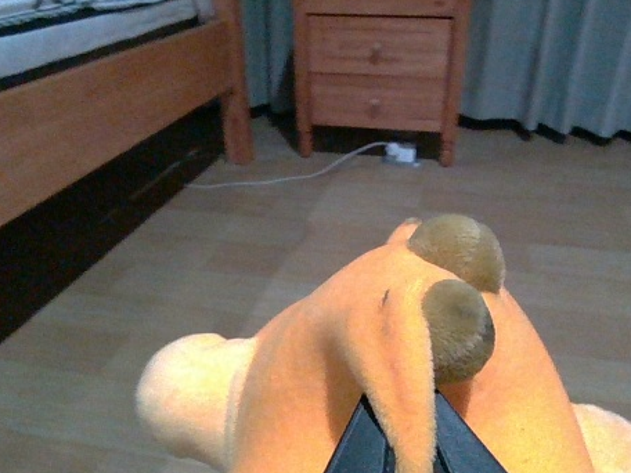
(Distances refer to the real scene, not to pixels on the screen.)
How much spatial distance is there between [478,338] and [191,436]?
115 mm

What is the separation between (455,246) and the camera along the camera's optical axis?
11.9cm

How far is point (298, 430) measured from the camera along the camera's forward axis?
107 mm

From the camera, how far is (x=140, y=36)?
115.5 centimetres

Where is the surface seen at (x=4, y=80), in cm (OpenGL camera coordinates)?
(-46.9, 23.4, -87.0)

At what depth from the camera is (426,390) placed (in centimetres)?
7.7

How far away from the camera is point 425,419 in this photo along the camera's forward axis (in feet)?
0.25

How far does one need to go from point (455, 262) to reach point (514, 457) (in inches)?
1.62

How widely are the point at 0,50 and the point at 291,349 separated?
0.93 m

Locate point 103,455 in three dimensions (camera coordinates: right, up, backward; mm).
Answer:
(-296, -306, -765)

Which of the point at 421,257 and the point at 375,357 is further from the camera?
the point at 421,257

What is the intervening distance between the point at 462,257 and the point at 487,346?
0.03m

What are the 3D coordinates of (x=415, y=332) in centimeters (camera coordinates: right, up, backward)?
(1.5, -1.5, -8.4)

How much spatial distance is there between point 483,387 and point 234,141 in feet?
5.03

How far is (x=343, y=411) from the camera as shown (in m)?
0.10

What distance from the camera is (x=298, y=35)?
5.263 feet

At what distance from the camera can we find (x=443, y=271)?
11.1cm

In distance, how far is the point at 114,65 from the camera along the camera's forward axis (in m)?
1.01

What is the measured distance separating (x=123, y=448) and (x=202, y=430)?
691mm
